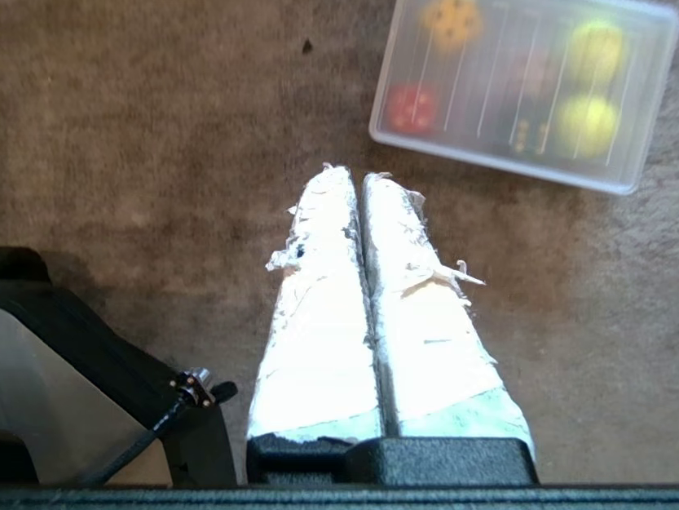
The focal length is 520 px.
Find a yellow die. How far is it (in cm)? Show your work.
Pixel: (451, 18)
Opposite edges: (431, 35), (475, 4)
Apparent span = √((475 - 431)² + (35 - 4)²) = 54 px
True span ≈ 5.3 cm
Distance = focal length × true span / apparent span = 520 × 5.3 / 54 = 51.0 cm
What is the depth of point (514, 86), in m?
0.528
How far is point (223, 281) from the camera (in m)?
0.611
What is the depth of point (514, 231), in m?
0.601
